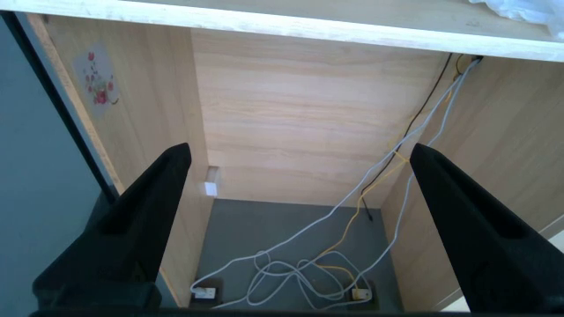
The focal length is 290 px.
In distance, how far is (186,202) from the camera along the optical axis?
86.9cm

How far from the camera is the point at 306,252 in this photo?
1187mm

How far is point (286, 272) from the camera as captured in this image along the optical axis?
113.2 cm

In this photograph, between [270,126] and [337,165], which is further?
[337,165]

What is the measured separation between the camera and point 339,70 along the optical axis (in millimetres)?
869

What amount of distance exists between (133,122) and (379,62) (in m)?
0.67

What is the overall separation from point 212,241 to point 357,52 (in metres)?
0.87

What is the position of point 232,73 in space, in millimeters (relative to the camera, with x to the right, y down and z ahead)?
(-152, -271, 875)

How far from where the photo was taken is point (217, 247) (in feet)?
3.86

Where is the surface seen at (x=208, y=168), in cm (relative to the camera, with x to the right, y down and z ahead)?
(-28.9, 1.2, 114.5)

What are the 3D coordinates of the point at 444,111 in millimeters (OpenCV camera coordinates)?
(492, -167, 918)

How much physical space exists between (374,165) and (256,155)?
1.488 ft

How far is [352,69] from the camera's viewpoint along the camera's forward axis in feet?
2.83

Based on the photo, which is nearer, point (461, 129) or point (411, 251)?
point (461, 129)

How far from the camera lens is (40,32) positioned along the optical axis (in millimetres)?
263

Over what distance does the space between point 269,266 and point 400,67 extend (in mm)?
824

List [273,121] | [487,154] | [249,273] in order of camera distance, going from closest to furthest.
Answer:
[487,154] → [273,121] → [249,273]

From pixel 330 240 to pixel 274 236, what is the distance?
0.23 meters

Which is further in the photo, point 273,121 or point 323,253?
point 323,253

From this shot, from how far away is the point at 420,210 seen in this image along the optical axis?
1.03 m

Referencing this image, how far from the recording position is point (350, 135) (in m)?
1.04

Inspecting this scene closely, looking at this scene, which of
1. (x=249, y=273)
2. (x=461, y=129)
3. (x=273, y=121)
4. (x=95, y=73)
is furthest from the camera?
(x=249, y=273)

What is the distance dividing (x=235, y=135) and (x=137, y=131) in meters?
0.57
